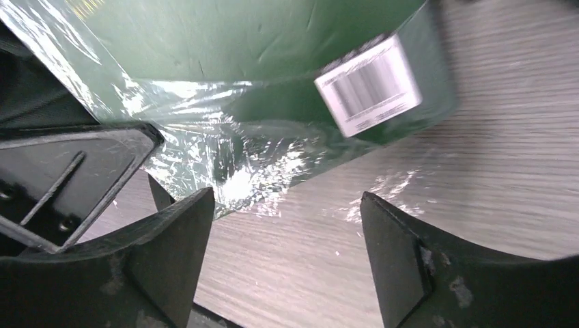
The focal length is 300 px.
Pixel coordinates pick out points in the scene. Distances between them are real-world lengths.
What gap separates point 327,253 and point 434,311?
13.0 cm

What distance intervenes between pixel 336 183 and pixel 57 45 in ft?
0.512

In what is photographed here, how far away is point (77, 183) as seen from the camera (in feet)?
0.489

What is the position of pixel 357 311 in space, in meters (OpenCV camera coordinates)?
(0.045, 0.100, 0.200)

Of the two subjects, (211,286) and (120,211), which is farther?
(120,211)

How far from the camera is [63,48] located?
128 mm

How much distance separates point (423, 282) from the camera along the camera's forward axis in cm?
8.1

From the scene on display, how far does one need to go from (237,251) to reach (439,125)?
0.628 ft

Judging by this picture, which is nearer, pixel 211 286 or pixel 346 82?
pixel 346 82

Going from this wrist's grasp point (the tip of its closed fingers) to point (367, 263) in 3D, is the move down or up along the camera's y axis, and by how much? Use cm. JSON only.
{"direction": "down", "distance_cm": 4.5}

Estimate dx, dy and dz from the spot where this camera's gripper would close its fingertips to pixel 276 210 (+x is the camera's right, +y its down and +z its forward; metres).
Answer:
(-0.008, 0.017, 0.071)

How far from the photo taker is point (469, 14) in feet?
0.413

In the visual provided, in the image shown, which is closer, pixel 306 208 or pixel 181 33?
pixel 181 33

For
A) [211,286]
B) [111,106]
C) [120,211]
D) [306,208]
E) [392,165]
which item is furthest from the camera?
[120,211]

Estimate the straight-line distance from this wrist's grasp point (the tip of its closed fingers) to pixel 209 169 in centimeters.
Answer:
4.2

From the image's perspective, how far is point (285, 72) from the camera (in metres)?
0.121

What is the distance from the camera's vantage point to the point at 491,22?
0.122m

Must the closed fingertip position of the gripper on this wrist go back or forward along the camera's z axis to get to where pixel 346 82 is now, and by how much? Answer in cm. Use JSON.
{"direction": "back", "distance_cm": 3.0}

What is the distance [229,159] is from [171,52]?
5.5 centimetres

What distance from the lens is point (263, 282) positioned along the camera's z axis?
0.818 ft

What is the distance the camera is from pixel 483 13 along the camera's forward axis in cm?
12.3

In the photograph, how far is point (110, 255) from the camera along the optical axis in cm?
6.8

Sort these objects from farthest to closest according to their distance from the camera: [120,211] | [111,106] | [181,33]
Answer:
[120,211]
[111,106]
[181,33]

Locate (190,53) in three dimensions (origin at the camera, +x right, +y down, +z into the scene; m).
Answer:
(-0.042, -0.046, 0.123)

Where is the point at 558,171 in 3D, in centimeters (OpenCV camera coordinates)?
(11.2, 0.3, 12.2)

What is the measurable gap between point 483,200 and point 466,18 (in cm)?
8.3

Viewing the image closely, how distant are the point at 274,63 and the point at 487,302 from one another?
10.3 cm
